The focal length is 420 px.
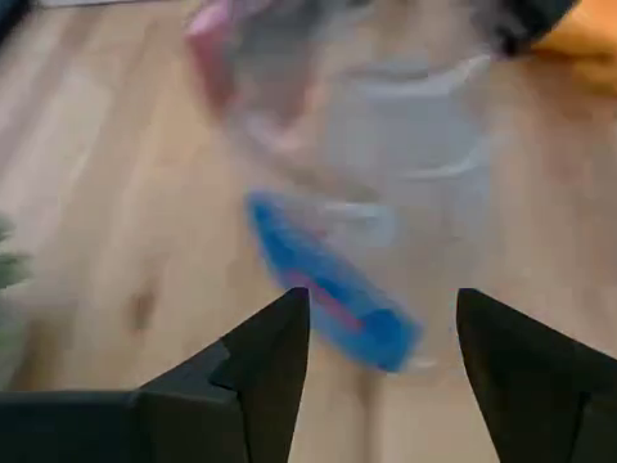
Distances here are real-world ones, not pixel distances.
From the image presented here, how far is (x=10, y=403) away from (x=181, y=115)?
0.34m

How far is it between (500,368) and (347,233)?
0.19 meters

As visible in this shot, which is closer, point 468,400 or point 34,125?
point 468,400

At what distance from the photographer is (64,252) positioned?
0.942 ft

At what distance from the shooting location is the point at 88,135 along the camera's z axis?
1.145ft

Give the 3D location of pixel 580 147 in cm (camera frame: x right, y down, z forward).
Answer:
(19.8, -6.2, 28.4)

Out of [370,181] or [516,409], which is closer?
[516,409]

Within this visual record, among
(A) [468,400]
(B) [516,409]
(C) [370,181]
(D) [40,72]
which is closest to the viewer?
(B) [516,409]

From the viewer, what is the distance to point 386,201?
0.909 ft

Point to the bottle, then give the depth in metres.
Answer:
[359, 193], 0.282 metres

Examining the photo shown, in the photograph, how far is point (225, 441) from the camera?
54mm

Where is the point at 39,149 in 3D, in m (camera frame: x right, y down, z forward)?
(-0.209, -0.064, 0.346)

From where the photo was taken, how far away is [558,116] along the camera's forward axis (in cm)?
30.3

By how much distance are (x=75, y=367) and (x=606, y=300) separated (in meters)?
0.30

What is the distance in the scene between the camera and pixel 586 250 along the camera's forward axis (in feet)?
0.79

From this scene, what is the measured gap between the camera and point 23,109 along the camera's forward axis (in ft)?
1.24

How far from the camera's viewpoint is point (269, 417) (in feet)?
0.24

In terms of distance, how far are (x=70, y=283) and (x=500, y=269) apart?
266 millimetres
